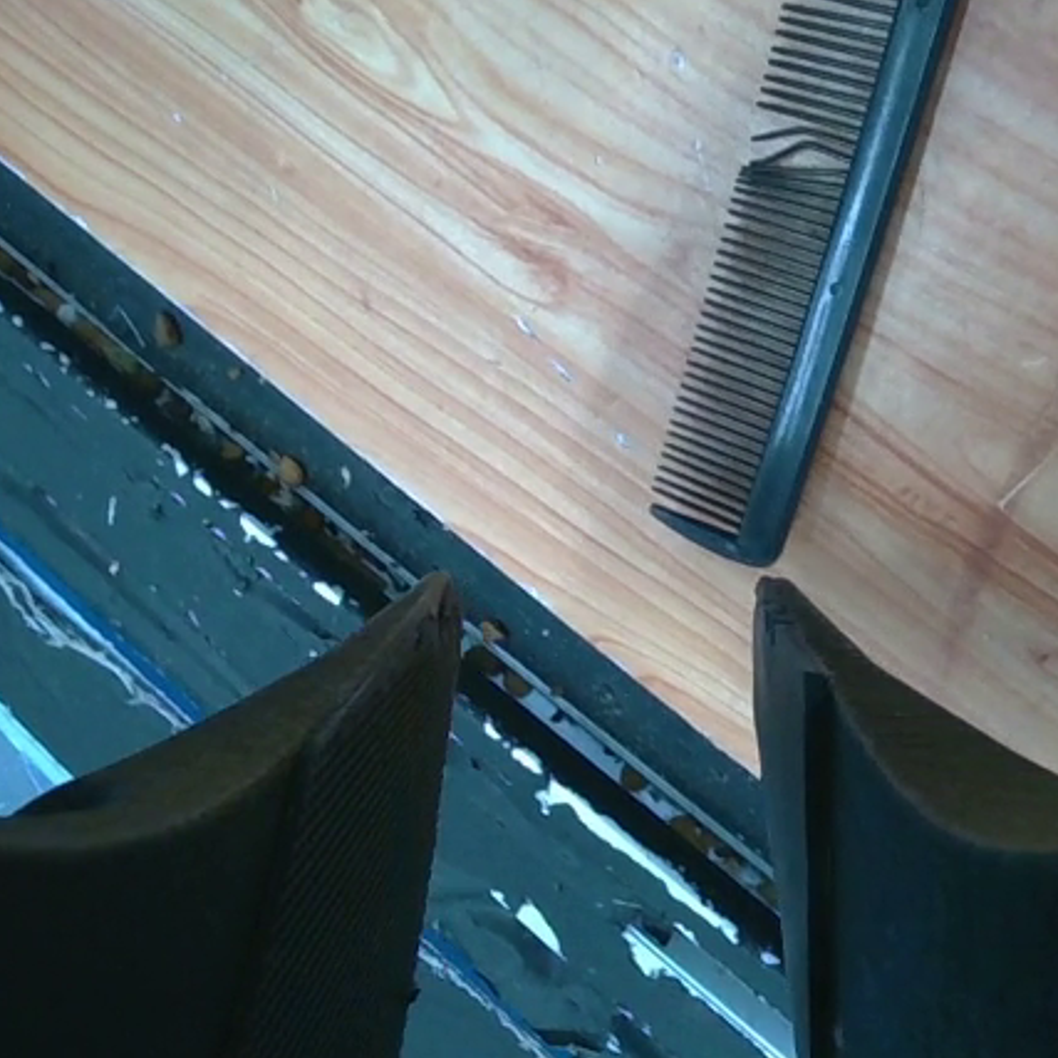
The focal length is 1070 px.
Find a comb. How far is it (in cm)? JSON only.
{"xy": [868, 13], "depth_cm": 15.0}
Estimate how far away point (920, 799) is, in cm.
7.3
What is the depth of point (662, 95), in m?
0.17
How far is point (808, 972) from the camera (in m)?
0.10
